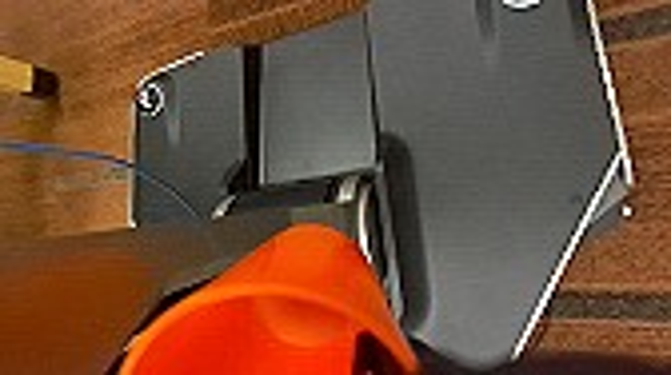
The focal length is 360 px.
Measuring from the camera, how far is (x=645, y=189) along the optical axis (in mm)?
506

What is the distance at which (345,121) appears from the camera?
48.5 centimetres

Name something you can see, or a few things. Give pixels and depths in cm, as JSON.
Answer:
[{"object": "orange bowl", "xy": [277, 309], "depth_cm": 16.6}]

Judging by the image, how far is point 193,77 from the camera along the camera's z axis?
1.839 feet

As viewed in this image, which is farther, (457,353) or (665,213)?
(665,213)

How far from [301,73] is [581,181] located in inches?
14.90

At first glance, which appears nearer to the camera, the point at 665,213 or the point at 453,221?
the point at 453,221

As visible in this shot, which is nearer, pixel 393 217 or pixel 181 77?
pixel 393 217

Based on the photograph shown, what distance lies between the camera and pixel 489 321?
35.4 centimetres

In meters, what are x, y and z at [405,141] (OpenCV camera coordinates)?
(0.079, -0.051, 0.406)

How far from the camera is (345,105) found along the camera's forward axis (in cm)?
49.0

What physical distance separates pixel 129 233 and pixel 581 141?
15.05 inches

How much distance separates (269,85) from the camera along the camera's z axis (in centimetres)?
55.2

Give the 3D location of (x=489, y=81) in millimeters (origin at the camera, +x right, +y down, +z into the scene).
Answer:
(166, -114, 388)

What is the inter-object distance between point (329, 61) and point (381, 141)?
6.85 inches

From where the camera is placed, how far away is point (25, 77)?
0.999 metres

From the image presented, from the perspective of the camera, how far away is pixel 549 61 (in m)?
0.369

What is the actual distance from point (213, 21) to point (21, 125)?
69.2 cm
